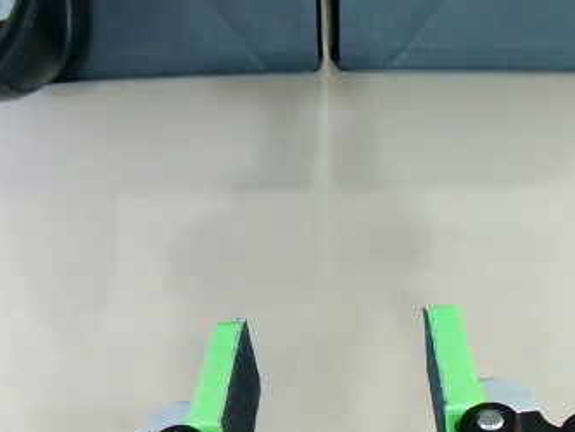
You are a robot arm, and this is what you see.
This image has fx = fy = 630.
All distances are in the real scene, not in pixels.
Determine the distance from the spot at pixel (265,197) to the spot at pixel (482,14).
0.167 m
What's the camera's distance to the spot at pixel (534,173)?
0.370 m
If I'm looking through this camera, how far away is the spot at pixel (287,351)?
0.388 m
